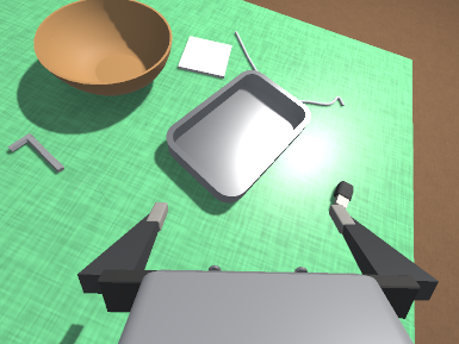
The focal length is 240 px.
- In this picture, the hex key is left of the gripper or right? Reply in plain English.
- Looks like left.
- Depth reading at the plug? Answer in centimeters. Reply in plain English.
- 30.8 cm or so.
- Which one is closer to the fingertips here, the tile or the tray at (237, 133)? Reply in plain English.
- the tray
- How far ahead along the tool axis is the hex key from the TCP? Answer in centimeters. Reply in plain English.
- 13.4 cm.
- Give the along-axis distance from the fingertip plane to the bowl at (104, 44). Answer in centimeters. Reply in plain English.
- About 27.9 cm.
